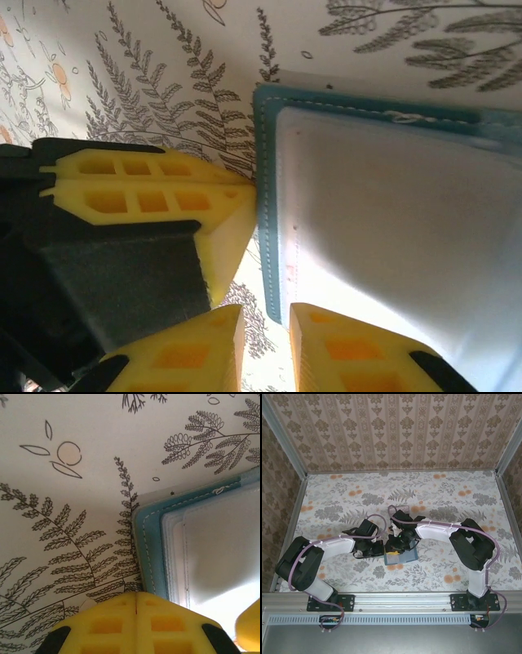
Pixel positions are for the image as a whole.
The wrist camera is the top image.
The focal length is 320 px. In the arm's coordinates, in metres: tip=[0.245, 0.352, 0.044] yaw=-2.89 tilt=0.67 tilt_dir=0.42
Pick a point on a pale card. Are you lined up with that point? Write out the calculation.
Pale card: at (399, 212)
Going straight down, the gripper lands at: (313, 264)
Error right in the image ≈ 0.024 m
Error up in the image ≈ 0.032 m
Image right, in the arm's axes = (cos(yaw), sin(yaw)) = (cos(-2.89), sin(-2.89)) = (-0.969, -0.249)
Image up, in the arm's axes = (-sin(yaw), cos(yaw)) = (0.249, -0.969)
Move = error right * image right + error up * image up = 0.024 * (-0.969, -0.249) + 0.032 * (0.249, -0.969) = (-0.015, -0.037) m
Target = tip + move = (0.245, 0.352) + (-0.015, -0.037) = (0.230, 0.315) m
Length of the move = sqrt((-0.015)^2 + (-0.037)^2) = 0.040 m
Lined up (within 0.02 m)? 0.040 >= 0.02, so no
